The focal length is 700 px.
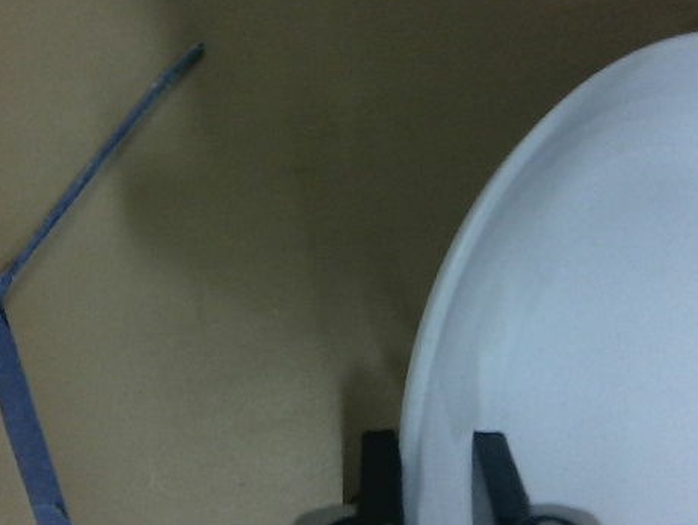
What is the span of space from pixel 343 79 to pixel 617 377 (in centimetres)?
11.4

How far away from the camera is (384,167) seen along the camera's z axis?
0.21m

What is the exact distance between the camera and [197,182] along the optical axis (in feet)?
0.66

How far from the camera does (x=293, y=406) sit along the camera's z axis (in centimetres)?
22.5

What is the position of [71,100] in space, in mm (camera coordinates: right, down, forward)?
(-75, -44, 192)

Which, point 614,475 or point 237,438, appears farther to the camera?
point 237,438

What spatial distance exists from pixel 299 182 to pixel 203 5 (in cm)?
5.6

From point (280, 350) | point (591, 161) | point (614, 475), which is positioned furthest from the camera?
point (280, 350)

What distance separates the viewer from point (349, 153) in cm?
20.6

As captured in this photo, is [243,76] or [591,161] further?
[243,76]

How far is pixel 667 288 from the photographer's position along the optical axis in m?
0.19

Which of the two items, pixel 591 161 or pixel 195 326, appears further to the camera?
pixel 195 326

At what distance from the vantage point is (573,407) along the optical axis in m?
0.19

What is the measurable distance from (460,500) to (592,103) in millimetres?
98

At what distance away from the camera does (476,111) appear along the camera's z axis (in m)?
0.21

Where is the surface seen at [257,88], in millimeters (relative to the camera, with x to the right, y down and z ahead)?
(-26, -49, 198)

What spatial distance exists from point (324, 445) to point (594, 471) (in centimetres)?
8.5

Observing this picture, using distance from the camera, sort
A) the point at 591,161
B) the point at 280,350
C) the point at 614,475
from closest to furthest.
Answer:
the point at 591,161 → the point at 614,475 → the point at 280,350

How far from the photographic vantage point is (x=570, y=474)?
0.19 m

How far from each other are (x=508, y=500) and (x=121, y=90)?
0.472 feet

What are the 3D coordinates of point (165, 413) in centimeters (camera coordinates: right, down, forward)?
(-5.6, 4.6, 21.9)

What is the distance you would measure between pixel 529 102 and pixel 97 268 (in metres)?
0.14

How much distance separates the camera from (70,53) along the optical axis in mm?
189
